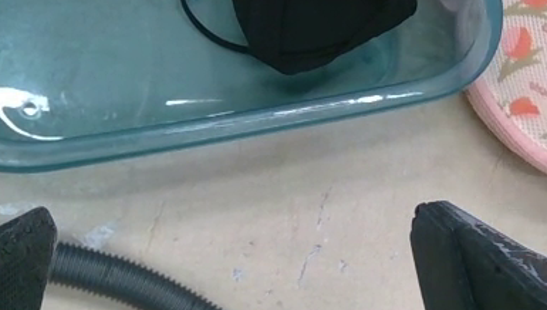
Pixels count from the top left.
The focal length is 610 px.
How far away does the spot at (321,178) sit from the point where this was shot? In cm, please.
41.5
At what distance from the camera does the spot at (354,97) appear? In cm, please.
34.0
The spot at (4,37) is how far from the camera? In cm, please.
38.5
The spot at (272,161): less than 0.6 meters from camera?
Yes
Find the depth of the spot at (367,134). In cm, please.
43.3
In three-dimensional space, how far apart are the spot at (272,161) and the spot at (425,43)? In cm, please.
15.1
